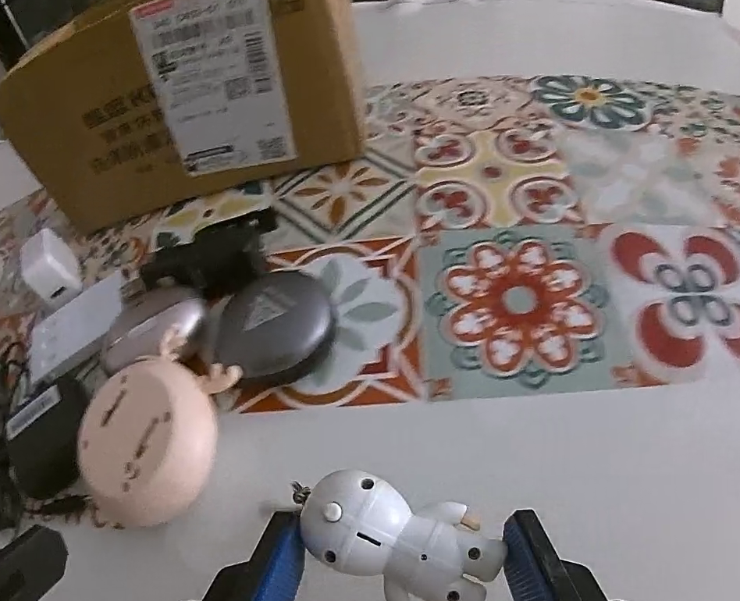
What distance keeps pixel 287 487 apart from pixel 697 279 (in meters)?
0.222

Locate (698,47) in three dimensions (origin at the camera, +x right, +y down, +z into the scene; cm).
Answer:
(35.3, -31.4, 39.8)

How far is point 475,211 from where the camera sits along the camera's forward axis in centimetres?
26.0

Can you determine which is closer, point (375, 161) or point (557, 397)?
point (557, 397)

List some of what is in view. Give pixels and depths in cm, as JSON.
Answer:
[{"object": "cardboard box", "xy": [193, 95], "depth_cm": 25.6}]

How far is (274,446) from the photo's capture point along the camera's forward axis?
19.5 centimetres

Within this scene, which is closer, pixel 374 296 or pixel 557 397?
pixel 557 397

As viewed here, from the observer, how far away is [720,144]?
27.7 cm

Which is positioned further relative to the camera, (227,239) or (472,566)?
(227,239)

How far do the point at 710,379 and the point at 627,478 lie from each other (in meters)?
0.065

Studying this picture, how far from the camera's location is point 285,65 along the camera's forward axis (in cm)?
24.6

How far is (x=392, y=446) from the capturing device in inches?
7.29

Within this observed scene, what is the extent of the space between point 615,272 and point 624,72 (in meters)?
0.259

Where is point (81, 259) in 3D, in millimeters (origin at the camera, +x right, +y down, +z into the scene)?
(-219, -42, 322)

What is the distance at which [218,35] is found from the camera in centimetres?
22.7

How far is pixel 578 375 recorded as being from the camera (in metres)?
0.188

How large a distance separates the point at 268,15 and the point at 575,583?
0.270m

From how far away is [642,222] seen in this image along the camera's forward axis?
0.776 ft
